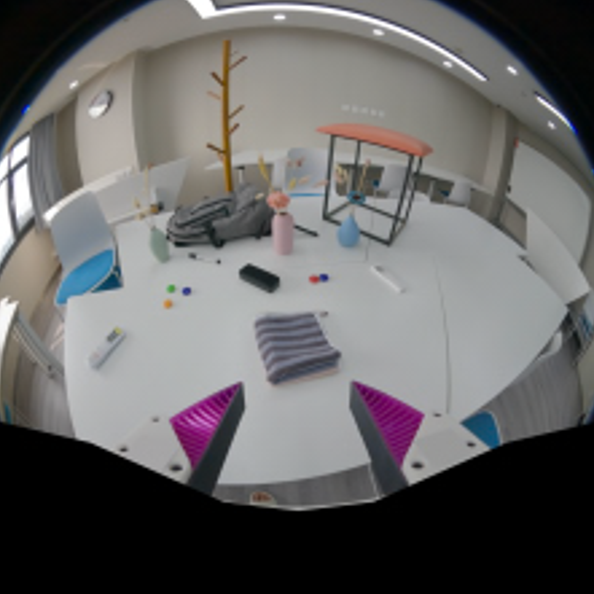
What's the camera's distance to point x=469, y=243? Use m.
1.069 m.

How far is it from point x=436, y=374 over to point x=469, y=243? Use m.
0.990 m.

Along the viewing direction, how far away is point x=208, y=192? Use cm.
261.5 cm.

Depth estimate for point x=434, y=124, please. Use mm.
2078 mm.

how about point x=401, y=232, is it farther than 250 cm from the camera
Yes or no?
No.

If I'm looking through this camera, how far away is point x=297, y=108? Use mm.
2013 mm.

